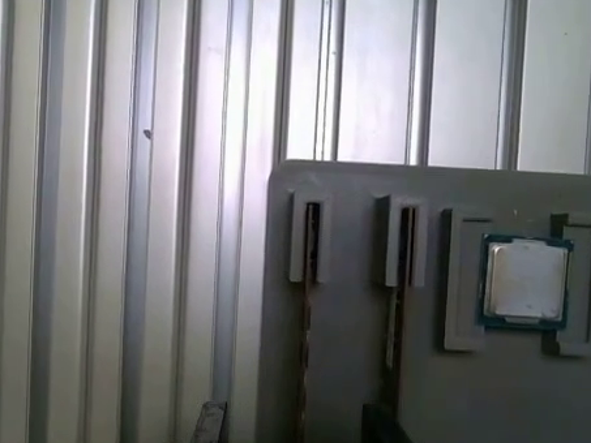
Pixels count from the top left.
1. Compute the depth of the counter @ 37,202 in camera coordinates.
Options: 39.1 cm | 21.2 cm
21.2 cm
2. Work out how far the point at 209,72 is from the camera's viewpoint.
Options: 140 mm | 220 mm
220 mm
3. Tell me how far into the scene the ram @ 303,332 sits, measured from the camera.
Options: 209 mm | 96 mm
209 mm
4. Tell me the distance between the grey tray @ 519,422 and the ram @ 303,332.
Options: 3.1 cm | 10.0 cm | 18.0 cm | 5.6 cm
10.0 cm
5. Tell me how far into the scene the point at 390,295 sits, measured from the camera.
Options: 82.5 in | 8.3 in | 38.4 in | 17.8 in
8.3 in
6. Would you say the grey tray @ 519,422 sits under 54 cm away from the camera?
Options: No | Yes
Yes
